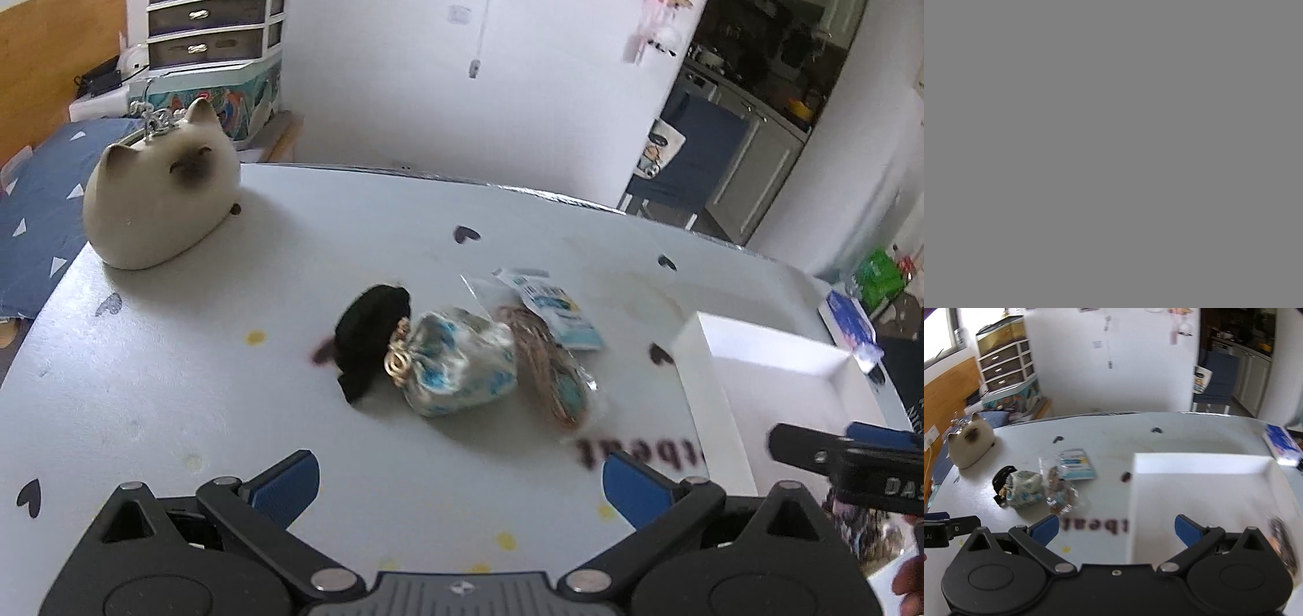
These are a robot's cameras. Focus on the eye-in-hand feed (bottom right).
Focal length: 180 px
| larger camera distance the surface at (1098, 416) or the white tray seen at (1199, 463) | surface at (1098, 416) |
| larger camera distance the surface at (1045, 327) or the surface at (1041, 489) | surface at (1045, 327) |
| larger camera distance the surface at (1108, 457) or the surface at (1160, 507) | surface at (1108, 457) |
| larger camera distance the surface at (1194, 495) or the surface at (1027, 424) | surface at (1027, 424) |
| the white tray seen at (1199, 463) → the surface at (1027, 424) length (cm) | 51.4 |
